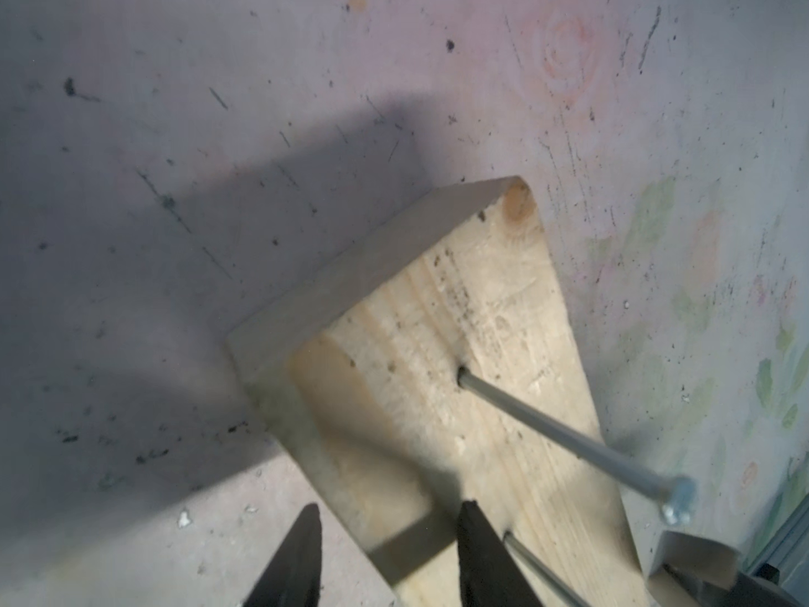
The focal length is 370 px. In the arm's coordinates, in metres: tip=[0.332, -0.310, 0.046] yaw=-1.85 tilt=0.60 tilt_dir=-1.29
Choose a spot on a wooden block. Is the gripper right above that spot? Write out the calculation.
Wooden block: pixel (439, 296)
Going straight down, the gripper lands at: (389, 509)
Offset right in the picture: about 0.007 m
Offset up in the picture: about 0.052 m
Picture right, in the arm's axes = (cos(yaw), sin(yaw)) = (cos(-1.85), sin(-1.85)) = (-0.276, -0.961)
Picture up, in the arm's axes = (-sin(yaw), cos(yaw)) = (0.961, -0.276)
Move = offset right * picture right + offset up * picture up = 0.007 * (-0.276, -0.961) + 0.052 * (0.961, -0.276) = (0.048, -0.021) m
Goal = tip + move = (0.332, -0.310) + (0.048, -0.021) = (0.380, -0.331) m
Length of the move = sqrt(0.048^2 + (-0.021)^2) = 0.052 m
Lined up (within 0.02 m)? 0.052 >= 0.02, so no
